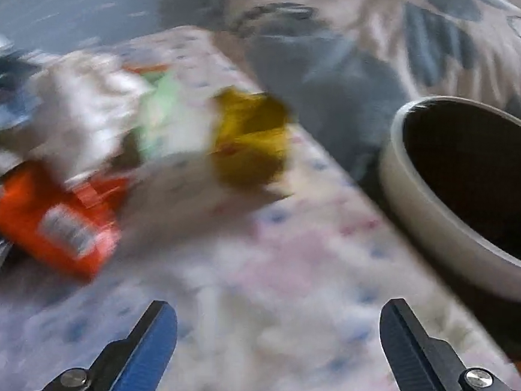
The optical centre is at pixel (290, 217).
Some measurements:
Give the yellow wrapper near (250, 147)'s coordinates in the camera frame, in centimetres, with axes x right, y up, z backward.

-1.2, 3.2, -18.5

